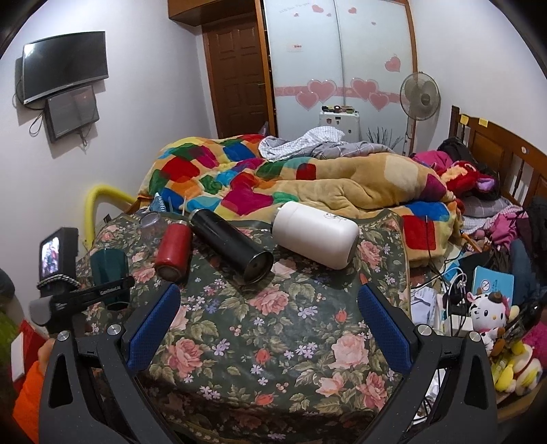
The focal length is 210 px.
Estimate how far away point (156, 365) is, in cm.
23.3
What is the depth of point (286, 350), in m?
0.247
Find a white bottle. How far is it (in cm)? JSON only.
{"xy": [327, 238], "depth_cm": 30.3}
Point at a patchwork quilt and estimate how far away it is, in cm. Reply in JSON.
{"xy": [225, 176], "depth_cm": 90.7}
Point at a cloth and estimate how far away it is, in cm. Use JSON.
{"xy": [248, 363], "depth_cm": 23.7}
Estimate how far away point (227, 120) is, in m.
2.640
